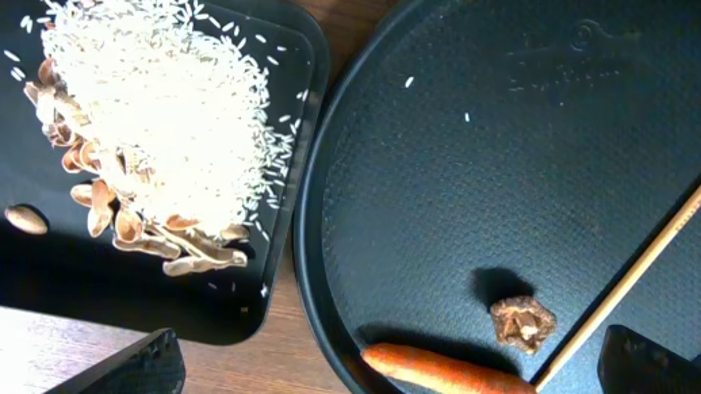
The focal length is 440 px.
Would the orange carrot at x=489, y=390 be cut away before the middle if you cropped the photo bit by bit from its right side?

yes

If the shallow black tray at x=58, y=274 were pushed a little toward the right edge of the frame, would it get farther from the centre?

no

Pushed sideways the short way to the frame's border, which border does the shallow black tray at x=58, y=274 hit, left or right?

left

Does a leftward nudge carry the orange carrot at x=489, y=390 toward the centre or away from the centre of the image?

toward the centre

